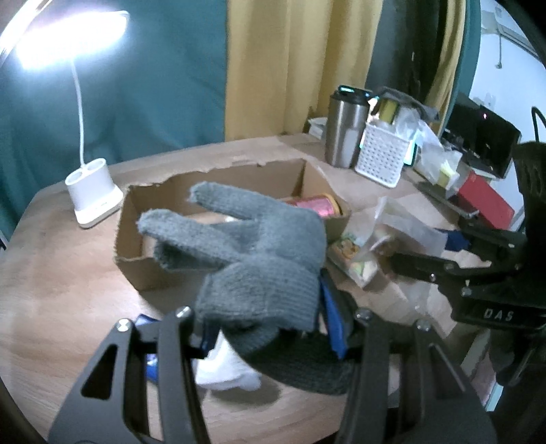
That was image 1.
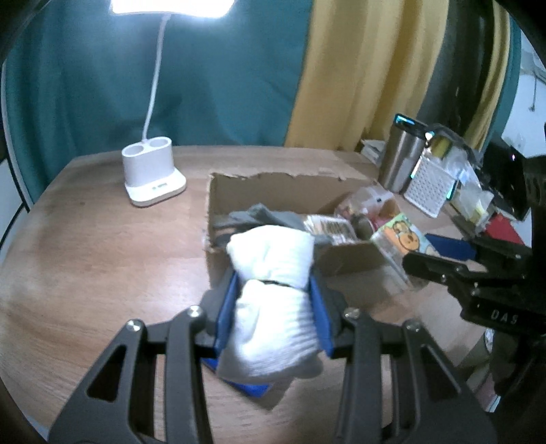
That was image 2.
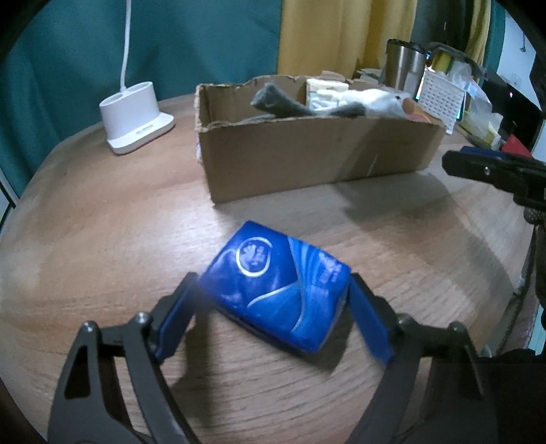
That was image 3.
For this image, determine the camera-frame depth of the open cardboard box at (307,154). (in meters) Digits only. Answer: 0.145
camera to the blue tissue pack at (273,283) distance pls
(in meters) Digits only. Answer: 0.103
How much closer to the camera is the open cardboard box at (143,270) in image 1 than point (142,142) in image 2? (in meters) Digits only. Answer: 0.117
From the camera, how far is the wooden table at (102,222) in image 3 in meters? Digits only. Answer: 0.149
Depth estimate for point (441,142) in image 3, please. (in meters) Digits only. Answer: 0.274
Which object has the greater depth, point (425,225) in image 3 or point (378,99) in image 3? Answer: point (425,225) in image 3
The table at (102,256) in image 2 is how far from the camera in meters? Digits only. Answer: 0.203
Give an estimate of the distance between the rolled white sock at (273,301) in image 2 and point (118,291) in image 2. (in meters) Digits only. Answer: 0.198
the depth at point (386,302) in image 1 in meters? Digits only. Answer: 0.211
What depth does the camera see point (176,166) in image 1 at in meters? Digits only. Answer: 0.412
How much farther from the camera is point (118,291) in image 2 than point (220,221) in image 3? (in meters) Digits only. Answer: 0.025
